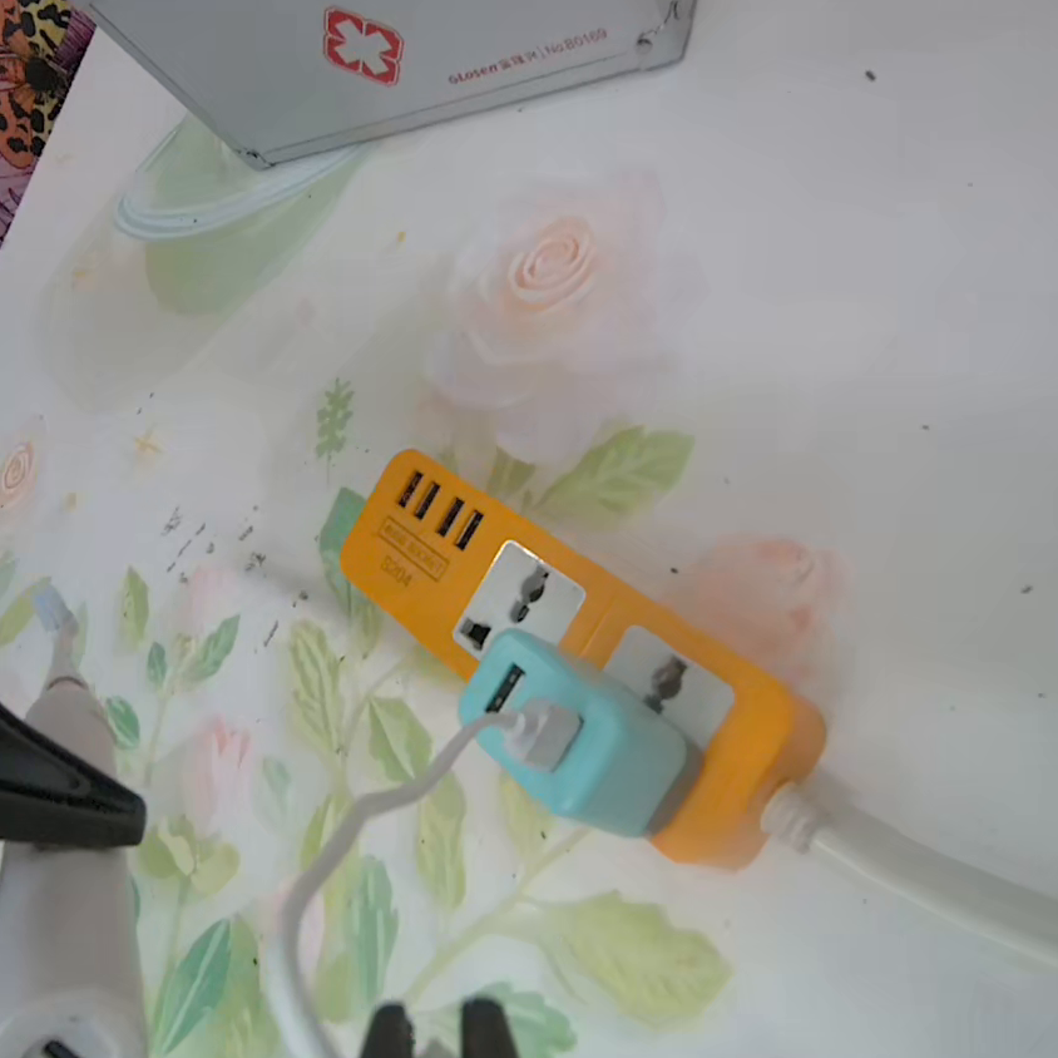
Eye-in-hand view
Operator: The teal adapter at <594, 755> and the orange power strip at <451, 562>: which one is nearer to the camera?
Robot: Pretty sure it's the teal adapter.
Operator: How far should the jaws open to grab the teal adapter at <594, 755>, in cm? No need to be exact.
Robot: Around 3 cm, I'd say.
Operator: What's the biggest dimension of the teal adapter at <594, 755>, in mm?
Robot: It measures roughly 56 mm.
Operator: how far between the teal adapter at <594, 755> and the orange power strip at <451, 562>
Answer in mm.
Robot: Straight line: 100 mm.
